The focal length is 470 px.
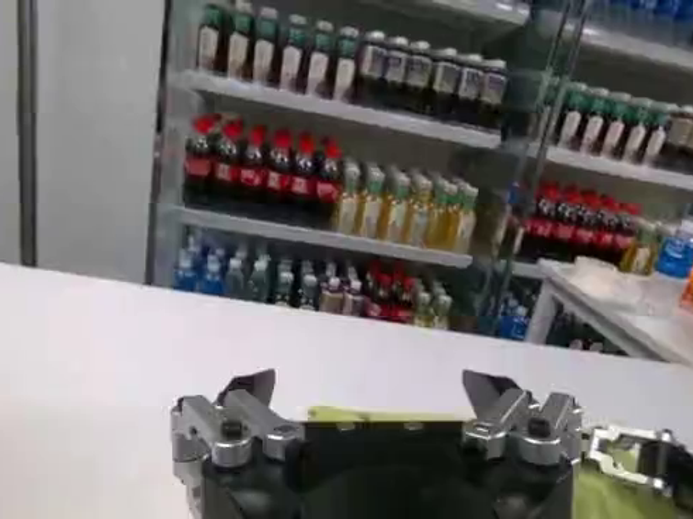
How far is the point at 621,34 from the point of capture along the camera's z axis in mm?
1365

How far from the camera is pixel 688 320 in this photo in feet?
3.262

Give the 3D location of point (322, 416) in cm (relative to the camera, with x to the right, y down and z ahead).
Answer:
(-2.2, 14.5, 42.7)

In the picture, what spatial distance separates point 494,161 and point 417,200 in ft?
0.843

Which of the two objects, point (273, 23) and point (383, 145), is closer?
point (273, 23)

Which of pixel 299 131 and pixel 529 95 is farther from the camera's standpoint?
pixel 299 131

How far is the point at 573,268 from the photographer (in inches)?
47.18

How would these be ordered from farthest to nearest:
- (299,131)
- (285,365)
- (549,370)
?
(299,131), (549,370), (285,365)

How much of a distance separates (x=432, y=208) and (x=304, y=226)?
38.1 cm

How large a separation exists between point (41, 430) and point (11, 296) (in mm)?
244

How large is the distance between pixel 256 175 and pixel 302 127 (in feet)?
1.144

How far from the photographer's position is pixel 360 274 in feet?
4.918

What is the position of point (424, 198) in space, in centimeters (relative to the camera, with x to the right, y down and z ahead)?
(22.4, -17.8, 135.6)

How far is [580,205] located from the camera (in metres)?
1.463

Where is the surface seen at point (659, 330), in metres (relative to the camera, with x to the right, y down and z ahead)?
(0.595, 0.135, 0.887)

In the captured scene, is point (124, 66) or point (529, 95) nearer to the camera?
point (529, 95)

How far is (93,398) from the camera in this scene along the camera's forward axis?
39.5cm

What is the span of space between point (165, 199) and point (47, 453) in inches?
38.03

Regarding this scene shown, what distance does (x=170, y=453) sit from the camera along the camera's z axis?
35.5cm

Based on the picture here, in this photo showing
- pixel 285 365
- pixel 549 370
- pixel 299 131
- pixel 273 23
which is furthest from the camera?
pixel 299 131

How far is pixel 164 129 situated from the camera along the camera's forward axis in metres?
1.132

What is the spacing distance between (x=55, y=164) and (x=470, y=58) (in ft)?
5.100

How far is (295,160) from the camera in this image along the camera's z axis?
1289mm
